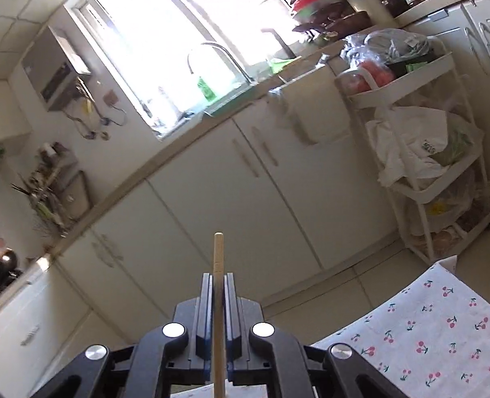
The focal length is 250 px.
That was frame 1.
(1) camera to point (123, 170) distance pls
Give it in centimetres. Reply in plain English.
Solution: Somewhere near 138.2 centimetres.
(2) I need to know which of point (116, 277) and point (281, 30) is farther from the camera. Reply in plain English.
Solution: Point (281, 30).
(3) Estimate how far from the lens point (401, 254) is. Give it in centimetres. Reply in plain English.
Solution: 83.4 centimetres.
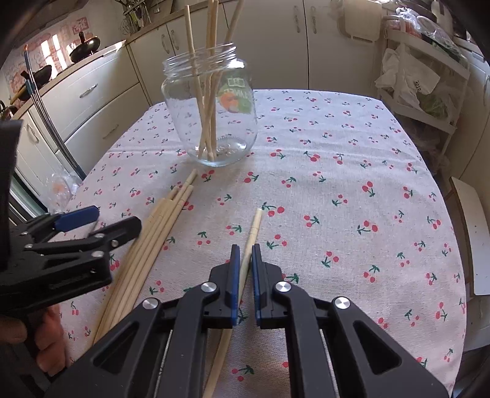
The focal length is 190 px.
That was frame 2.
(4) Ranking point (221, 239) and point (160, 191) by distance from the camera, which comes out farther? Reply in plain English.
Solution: I think point (160, 191).
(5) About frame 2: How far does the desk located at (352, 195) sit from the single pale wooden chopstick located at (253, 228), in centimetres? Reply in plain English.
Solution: It comes to 9.0 centimetres.
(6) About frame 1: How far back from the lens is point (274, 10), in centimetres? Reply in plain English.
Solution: Depth: 115.4 centimetres.
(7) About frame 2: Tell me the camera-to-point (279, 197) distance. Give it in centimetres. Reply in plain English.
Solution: I'd estimate 15.8 centimetres.
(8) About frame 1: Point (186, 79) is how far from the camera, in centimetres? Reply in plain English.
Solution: Somewhere near 130.0 centimetres.
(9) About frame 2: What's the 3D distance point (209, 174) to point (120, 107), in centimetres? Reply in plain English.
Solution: About 124.7 centimetres.
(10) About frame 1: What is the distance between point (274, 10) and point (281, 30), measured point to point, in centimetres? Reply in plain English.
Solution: Just about 15.1 centimetres.
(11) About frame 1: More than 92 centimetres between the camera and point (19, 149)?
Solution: yep
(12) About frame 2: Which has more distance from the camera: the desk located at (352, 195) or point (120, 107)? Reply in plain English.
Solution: Point (120, 107) is further.
